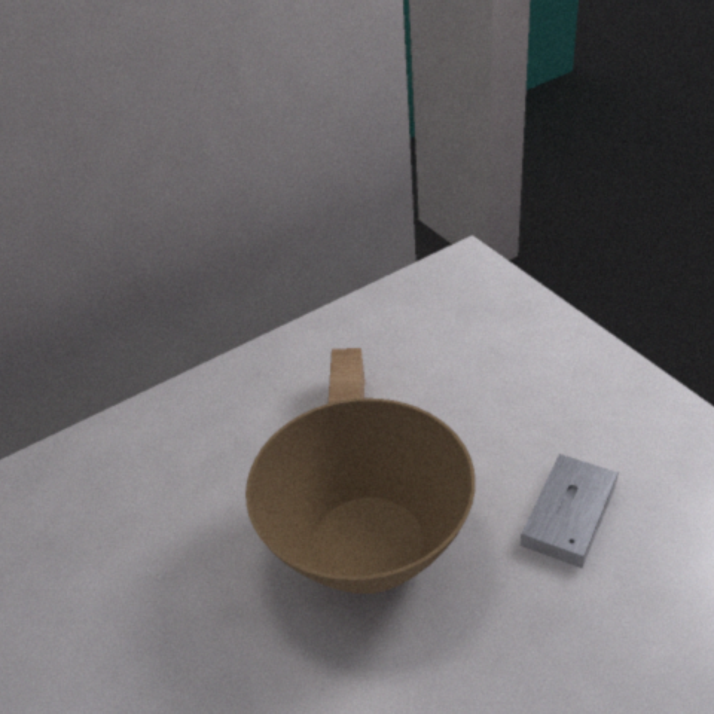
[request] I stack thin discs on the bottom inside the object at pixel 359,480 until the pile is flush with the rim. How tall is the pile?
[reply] about 0.081 m
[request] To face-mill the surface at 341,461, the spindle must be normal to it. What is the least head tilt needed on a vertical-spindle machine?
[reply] about 62 degrees
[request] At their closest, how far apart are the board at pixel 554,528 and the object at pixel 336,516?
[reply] about 0.061 m
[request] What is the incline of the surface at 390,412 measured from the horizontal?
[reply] about 72 degrees
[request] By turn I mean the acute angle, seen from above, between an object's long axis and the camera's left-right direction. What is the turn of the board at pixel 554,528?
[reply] about 62 degrees
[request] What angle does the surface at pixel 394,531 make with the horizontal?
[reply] about 0 degrees
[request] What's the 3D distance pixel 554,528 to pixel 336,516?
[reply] about 0.183 m
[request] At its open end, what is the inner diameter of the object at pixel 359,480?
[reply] about 0.172 m
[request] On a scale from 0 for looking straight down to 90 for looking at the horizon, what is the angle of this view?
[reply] about 47 degrees
